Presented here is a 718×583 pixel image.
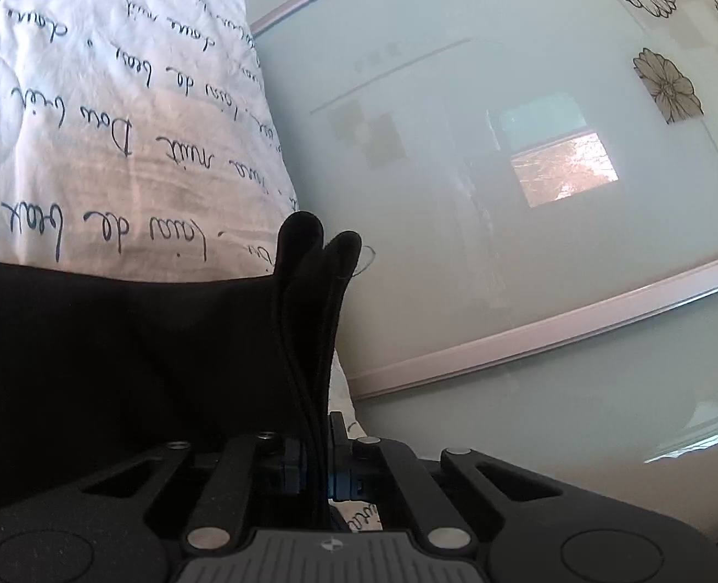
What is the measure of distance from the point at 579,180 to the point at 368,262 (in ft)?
1.051

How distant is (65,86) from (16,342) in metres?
0.135

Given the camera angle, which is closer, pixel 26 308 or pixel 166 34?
pixel 26 308

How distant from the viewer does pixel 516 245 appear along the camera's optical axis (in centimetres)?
50.6

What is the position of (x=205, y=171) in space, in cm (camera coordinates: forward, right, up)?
(23.0, -9.2, 7.4)

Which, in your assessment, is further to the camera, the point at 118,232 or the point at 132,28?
the point at 132,28

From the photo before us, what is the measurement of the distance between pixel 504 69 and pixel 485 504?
602 mm

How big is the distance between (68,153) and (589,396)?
596mm

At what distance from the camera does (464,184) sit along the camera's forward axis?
0.531 m

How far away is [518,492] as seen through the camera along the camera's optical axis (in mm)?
77

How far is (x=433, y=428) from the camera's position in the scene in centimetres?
57.7

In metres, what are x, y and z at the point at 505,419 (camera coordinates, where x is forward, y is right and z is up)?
(0.533, 0.209, -0.176)

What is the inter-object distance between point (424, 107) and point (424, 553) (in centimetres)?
59.6

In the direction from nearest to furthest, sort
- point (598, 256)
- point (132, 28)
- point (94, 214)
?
point (94, 214), point (132, 28), point (598, 256)

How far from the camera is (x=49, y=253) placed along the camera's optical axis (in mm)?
128

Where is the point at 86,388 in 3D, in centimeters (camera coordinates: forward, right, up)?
(12.3, -9.9, -3.4)

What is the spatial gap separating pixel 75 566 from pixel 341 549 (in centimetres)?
4.4

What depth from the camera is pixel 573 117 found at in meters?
0.473

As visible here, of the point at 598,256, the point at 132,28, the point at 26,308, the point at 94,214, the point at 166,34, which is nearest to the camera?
the point at 26,308

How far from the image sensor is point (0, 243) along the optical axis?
0.355 feet

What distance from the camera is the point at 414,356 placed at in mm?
561

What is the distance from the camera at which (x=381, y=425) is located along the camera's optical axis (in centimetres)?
61.0

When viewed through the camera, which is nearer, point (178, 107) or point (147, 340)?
point (147, 340)
